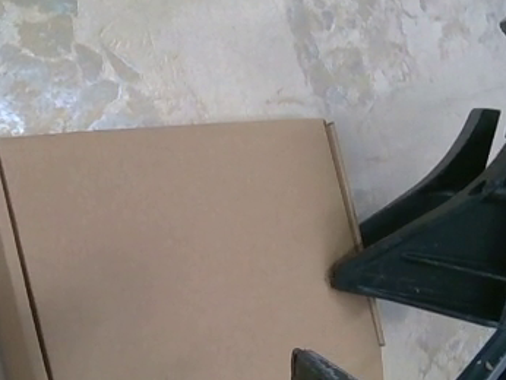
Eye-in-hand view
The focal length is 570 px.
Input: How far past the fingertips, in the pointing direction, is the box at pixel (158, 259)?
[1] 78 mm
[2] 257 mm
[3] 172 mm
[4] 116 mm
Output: [1] 78 mm
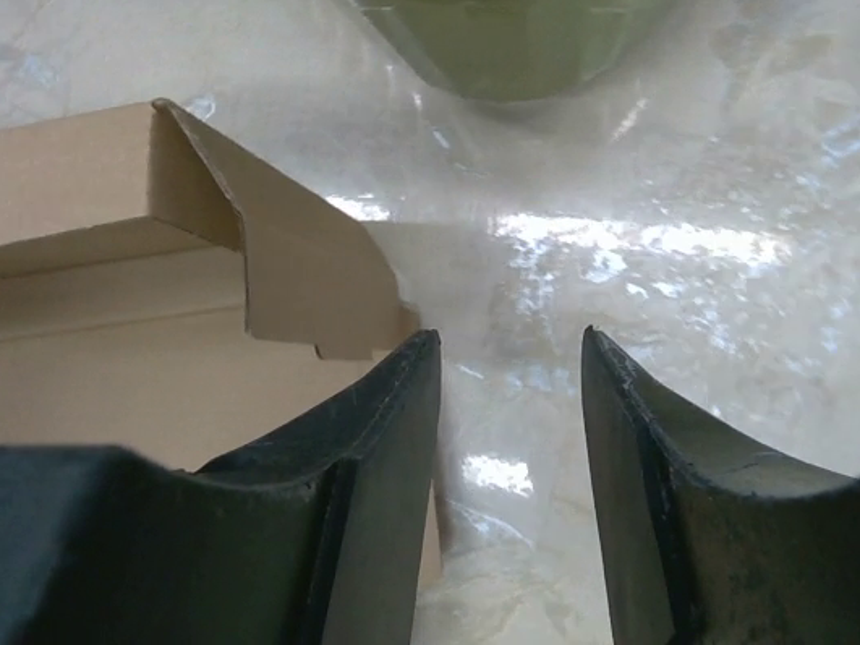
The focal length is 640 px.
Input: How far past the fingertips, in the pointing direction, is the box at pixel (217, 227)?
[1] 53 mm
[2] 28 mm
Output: [2] 28 mm
